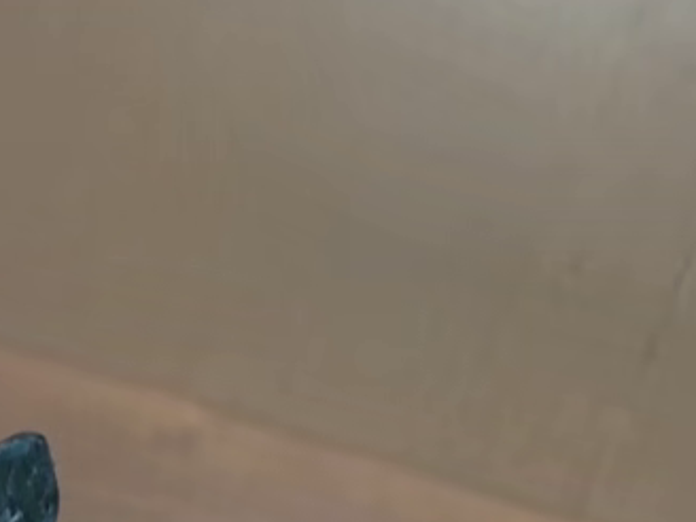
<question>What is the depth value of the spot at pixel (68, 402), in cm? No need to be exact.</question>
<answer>58</answer>
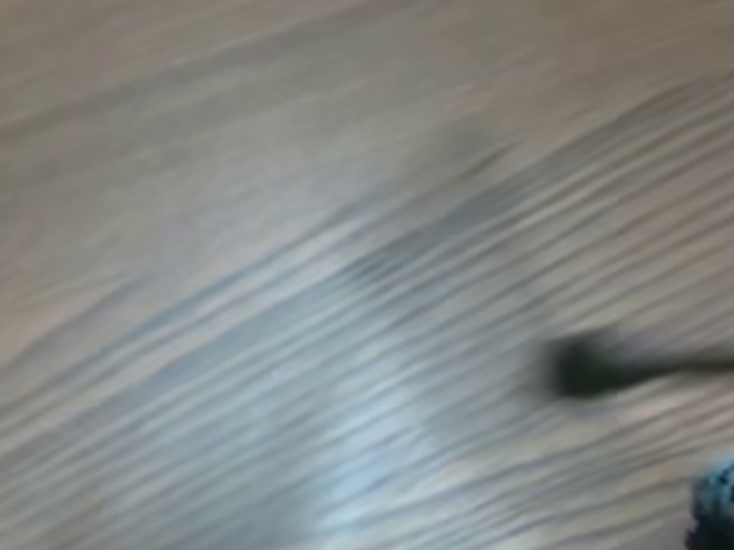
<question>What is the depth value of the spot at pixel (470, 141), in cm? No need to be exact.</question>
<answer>41</answer>
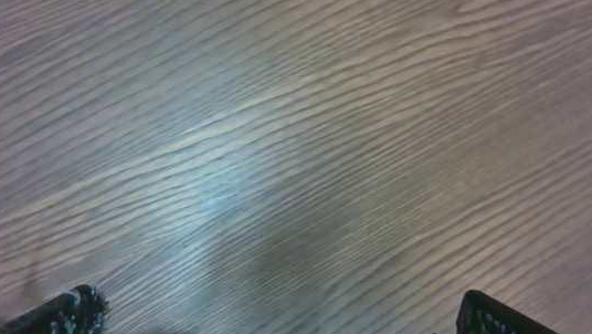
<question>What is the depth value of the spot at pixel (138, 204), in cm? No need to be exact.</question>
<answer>28</answer>
